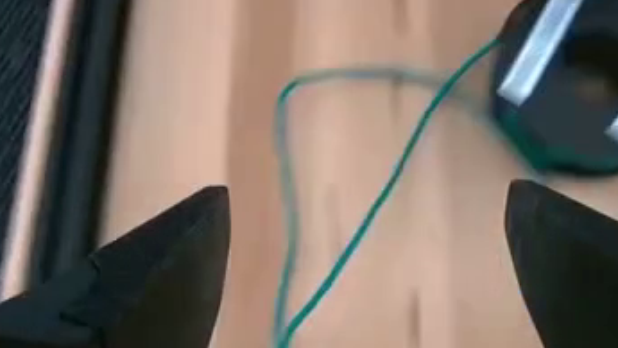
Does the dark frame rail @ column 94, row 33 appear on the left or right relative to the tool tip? Left, I think.
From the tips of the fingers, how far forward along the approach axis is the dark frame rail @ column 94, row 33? About 15.3 cm, forward only.
